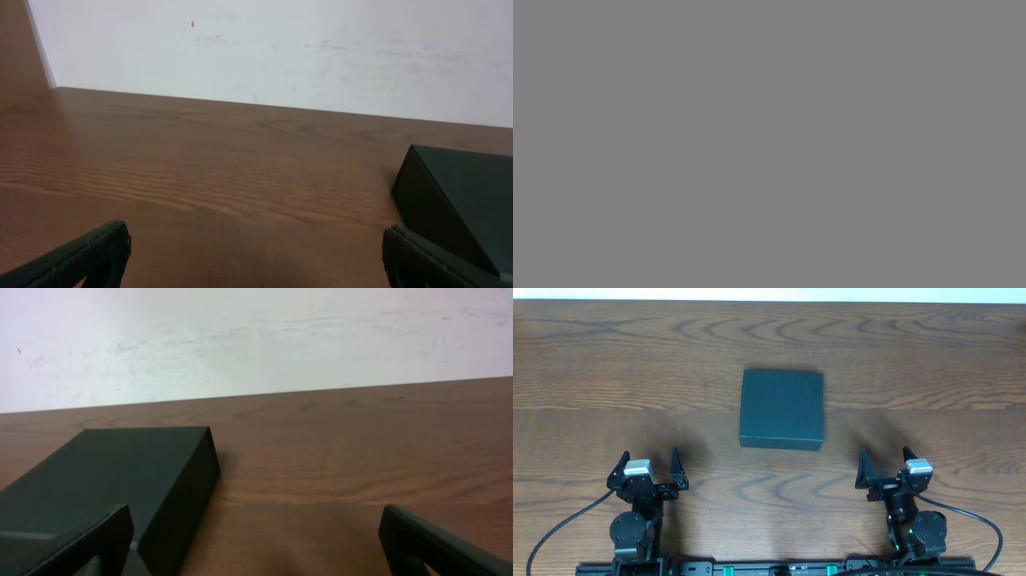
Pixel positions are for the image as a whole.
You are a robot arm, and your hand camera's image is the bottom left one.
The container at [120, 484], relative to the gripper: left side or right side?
Left.
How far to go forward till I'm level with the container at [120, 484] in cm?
About 14.5 cm.
